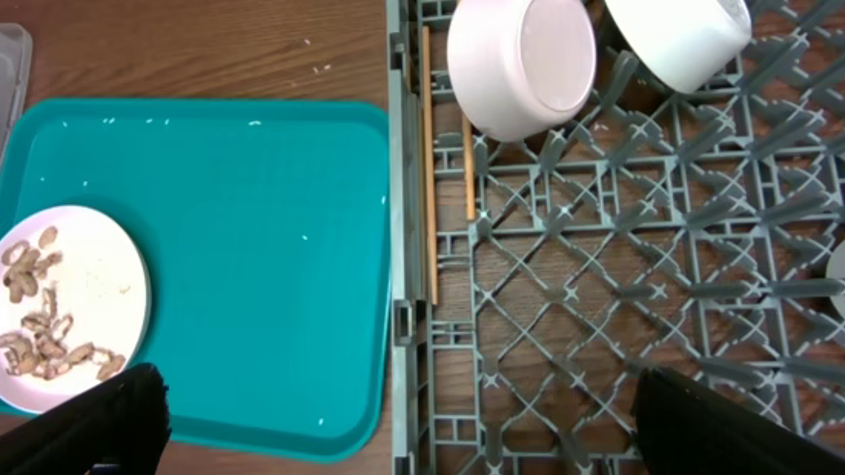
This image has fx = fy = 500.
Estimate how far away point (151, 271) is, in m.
0.464
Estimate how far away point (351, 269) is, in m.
0.431
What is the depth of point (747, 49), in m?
0.398
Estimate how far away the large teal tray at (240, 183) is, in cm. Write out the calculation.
Actual size ≈ 30.9 cm
Opposite edges: (182, 440), (189, 101)
Apparent size = √((189 − 182)² + (440 − 101)²) = 339 px
Distance from the camera = focal length × actual size ÷ apparent size = 500 × 30.9 ÷ 339 = 45.6 cm
